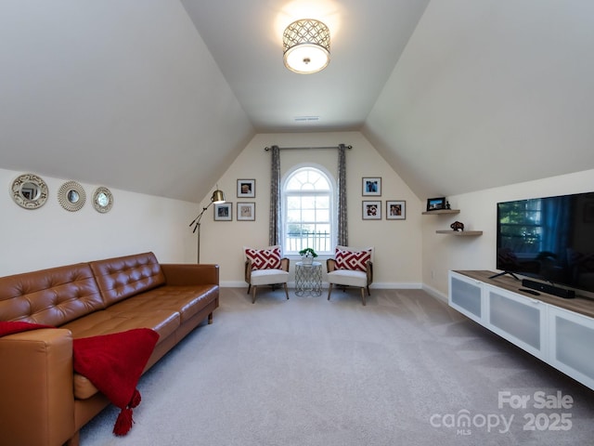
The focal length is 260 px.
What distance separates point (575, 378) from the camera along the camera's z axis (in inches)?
64.3

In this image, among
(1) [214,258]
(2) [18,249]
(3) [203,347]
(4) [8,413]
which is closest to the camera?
(4) [8,413]

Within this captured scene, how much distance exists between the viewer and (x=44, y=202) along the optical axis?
220cm

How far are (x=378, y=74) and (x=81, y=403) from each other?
370 centimetres

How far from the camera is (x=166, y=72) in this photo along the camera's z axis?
2.31 meters

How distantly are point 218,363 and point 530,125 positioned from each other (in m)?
3.20

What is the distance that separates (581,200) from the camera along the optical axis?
185 centimetres

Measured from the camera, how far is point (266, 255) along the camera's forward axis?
4.48 metres

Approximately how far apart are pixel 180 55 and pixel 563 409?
388 cm

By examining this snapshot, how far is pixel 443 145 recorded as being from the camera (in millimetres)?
3062

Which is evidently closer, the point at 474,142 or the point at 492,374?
the point at 492,374

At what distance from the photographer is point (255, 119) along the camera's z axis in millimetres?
4227

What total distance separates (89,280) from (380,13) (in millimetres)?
3340

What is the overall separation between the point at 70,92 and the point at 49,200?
39.7 inches

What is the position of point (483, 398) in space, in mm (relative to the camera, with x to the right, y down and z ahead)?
(1274, 1198, 1786)

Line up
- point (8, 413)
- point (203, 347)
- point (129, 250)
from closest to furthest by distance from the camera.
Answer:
point (8, 413), point (203, 347), point (129, 250)

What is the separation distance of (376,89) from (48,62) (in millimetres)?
3106

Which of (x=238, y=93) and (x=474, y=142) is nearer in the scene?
(x=474, y=142)

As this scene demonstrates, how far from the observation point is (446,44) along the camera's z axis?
2092mm

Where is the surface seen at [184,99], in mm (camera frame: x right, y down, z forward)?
(-1174, -1280, 2715)

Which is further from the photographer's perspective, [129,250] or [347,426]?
[129,250]

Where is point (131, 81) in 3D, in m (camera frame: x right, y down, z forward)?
(-1.33, -1.14, 2.10)

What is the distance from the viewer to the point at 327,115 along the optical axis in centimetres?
407
